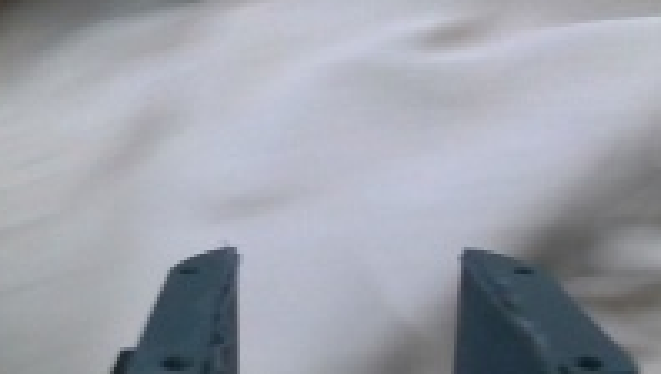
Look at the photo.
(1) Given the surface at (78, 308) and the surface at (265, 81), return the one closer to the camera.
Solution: surface at (78, 308)
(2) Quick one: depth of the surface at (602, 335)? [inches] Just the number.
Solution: 3.2
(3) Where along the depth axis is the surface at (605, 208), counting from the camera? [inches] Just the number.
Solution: 7.3
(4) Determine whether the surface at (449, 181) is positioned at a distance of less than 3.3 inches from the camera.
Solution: No
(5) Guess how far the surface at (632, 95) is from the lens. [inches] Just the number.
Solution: 8.0
